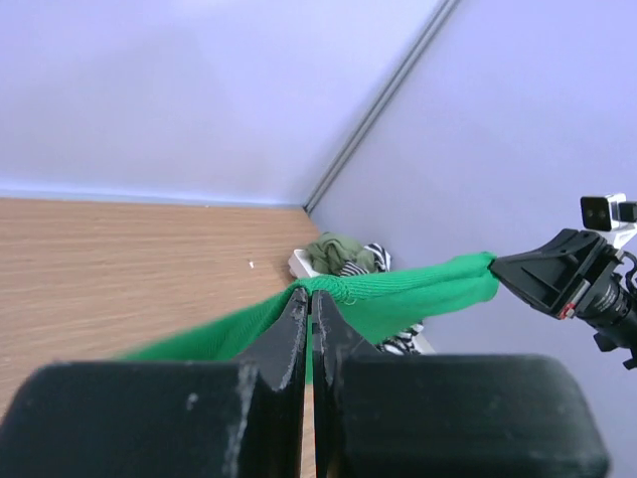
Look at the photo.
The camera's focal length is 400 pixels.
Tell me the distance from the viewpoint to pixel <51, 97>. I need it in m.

Approximately 0.634 m.

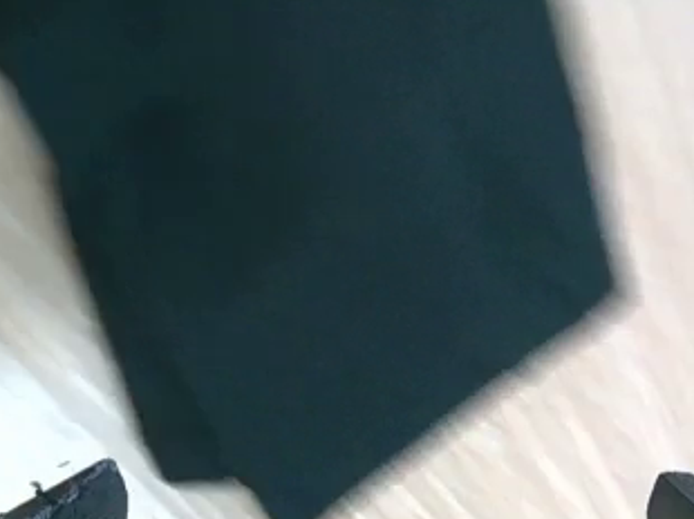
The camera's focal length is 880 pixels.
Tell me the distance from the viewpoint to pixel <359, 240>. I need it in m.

Approximately 0.291 m.

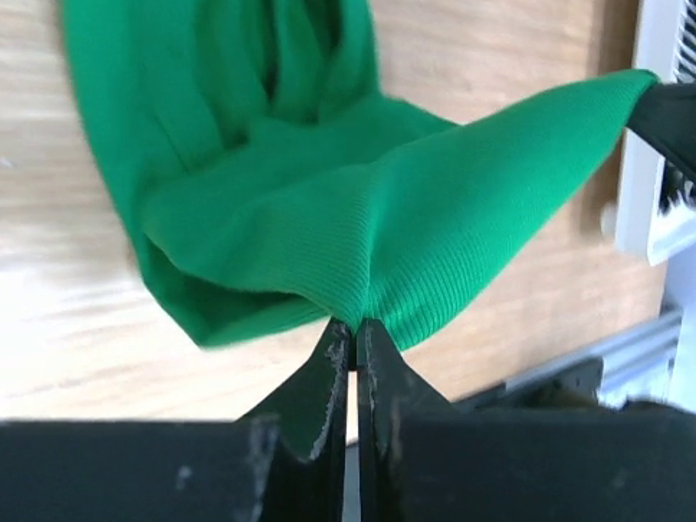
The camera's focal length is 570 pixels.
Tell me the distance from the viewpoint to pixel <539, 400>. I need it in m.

Approximately 0.514 m.

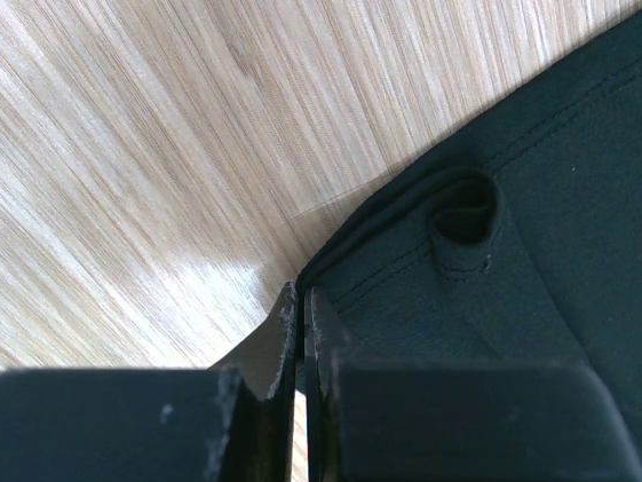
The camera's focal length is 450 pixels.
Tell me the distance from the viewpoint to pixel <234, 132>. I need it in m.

Approximately 0.136 m.

